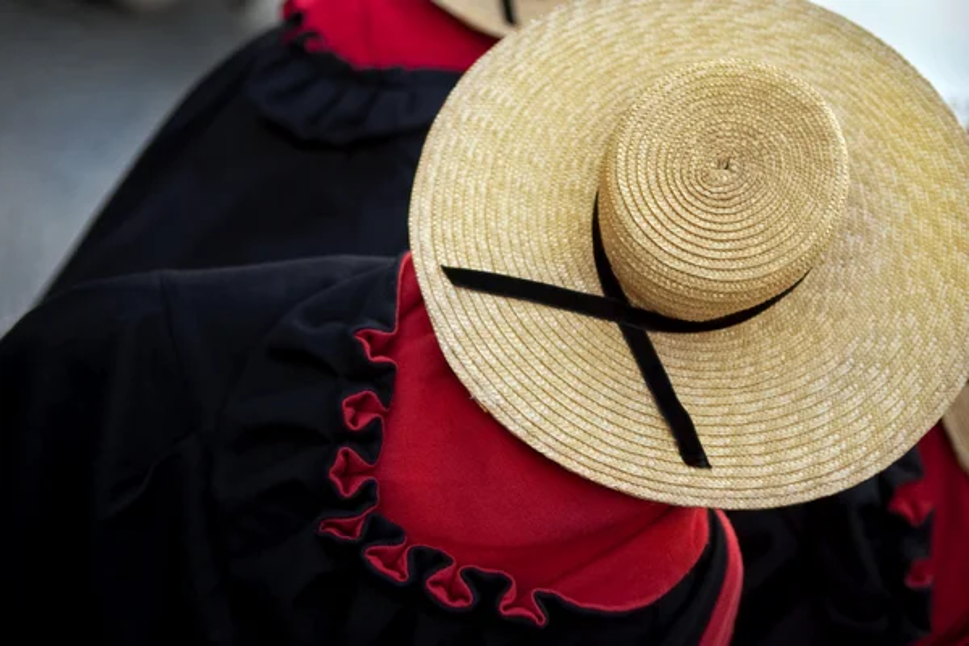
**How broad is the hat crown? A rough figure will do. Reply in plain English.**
179 mm or so.

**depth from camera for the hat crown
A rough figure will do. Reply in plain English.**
1009 mm or so.

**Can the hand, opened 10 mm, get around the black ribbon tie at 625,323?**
No

